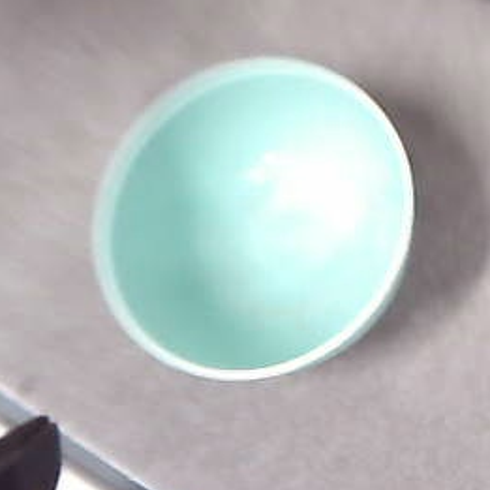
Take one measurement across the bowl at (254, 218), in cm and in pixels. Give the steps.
True span: about 11.6 cm
Opposite edges: (253, 59), (253, 378)
Apparent span = 378 - 59 = 319 px
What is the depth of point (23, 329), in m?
0.376
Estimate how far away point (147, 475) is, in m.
0.342
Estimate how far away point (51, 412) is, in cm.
36.1
